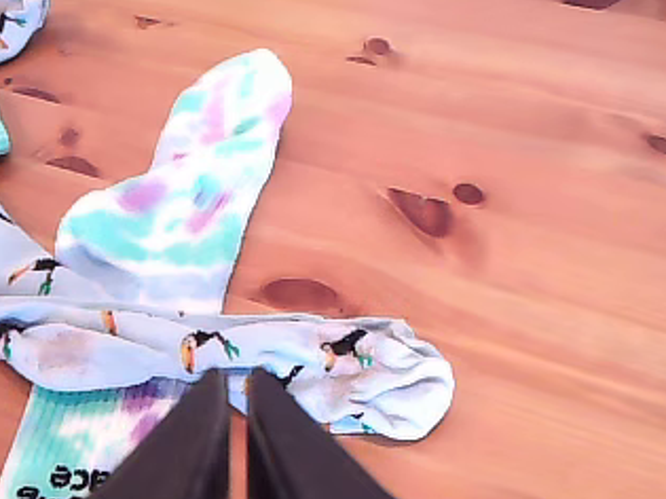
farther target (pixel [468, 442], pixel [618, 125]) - Pixel [618, 125]
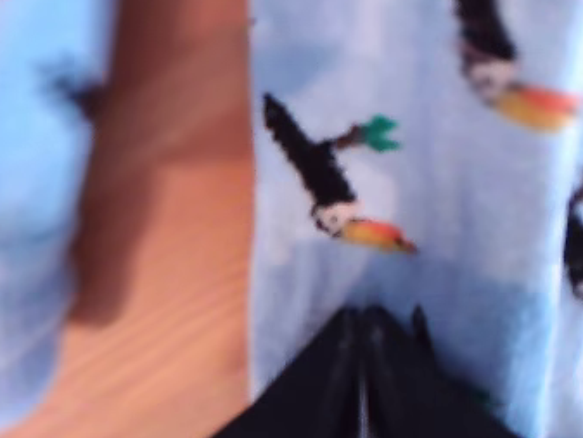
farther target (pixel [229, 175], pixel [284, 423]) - Pixel [229, 175]
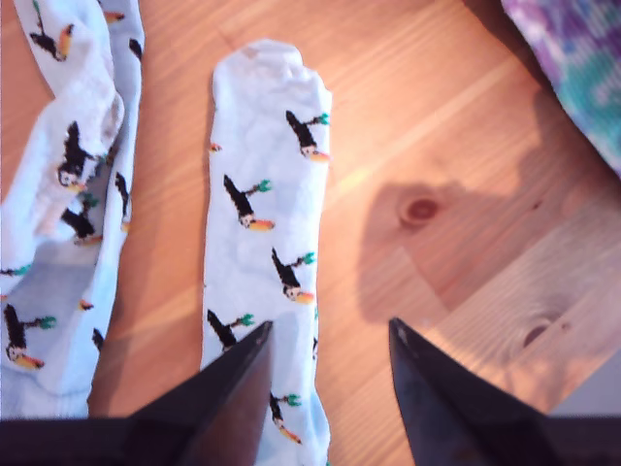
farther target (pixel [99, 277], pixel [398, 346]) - Pixel [99, 277]
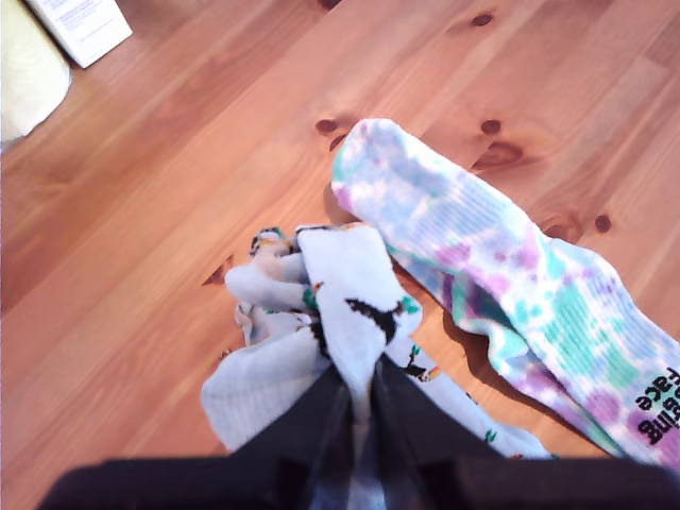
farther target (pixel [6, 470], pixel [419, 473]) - Pixel [6, 470]
